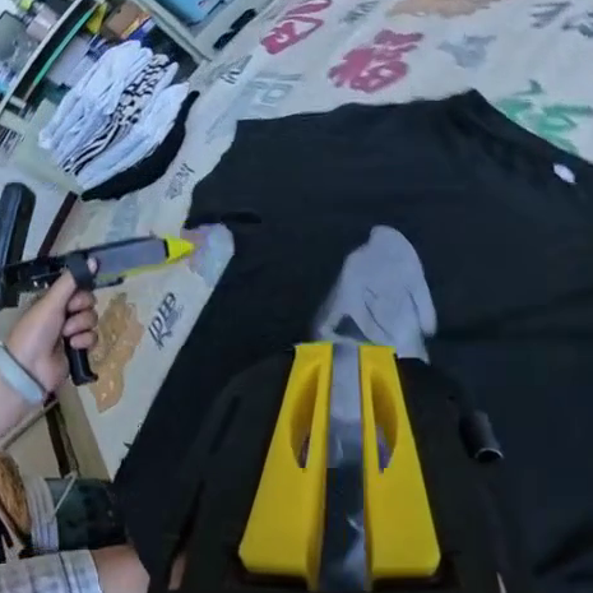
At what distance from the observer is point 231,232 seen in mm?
404

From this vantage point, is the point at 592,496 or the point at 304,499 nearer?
the point at 304,499

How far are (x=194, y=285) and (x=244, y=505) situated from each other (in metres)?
0.375

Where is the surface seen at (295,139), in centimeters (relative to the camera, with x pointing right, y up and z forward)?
(-0.4, 18.1, 40.0)

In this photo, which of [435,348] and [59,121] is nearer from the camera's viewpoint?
[435,348]

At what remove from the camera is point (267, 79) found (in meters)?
0.501

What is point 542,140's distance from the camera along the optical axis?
9.20 inches

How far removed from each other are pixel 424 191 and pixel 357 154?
86 millimetres

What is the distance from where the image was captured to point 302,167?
37.2 cm

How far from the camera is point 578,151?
216 mm

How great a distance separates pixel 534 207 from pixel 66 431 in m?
1.888

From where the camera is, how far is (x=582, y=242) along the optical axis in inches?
7.73

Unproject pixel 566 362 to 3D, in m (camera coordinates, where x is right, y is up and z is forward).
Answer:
(0.168, -0.036, 0.181)

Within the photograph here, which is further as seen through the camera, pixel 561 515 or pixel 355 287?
pixel 355 287

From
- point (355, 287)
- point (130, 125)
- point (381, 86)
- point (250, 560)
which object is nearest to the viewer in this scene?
point (250, 560)

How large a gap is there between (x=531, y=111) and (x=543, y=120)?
1.6 cm

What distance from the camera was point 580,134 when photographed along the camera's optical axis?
0.219 metres

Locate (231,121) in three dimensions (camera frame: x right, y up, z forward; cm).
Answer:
(-9.9, 25.9, 50.5)

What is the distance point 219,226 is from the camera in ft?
1.388

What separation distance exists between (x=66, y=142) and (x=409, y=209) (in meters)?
0.618

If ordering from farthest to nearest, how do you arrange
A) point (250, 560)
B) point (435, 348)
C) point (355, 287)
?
point (355, 287)
point (435, 348)
point (250, 560)

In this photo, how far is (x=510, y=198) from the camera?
235 mm

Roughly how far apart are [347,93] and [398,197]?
0.599ft
